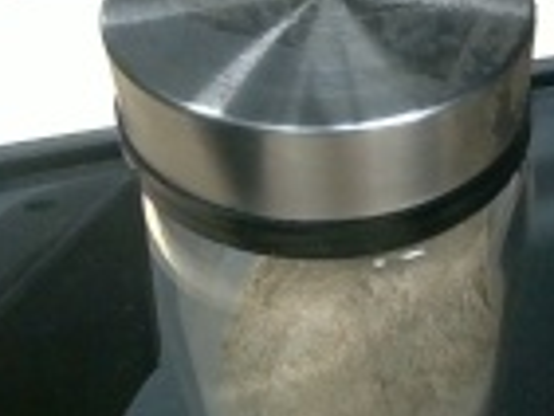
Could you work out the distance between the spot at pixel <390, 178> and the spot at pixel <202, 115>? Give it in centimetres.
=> 2.0cm.
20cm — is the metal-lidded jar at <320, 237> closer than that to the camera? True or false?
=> True.
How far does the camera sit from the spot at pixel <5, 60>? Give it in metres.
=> 0.318m.
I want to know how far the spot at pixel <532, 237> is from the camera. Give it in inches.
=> 8.6in.
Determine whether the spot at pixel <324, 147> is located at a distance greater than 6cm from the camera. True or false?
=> True.
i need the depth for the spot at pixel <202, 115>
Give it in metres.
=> 0.089m.
